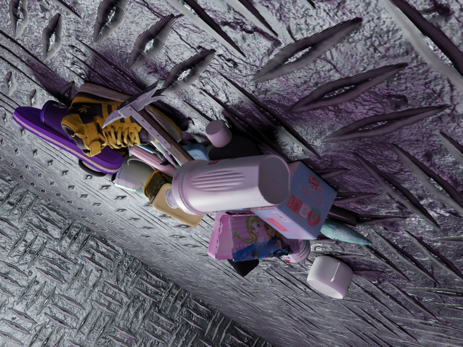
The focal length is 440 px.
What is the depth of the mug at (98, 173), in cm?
109.8
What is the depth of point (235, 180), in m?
0.650
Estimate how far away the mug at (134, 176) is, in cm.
108.2
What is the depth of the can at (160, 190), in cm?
102.6
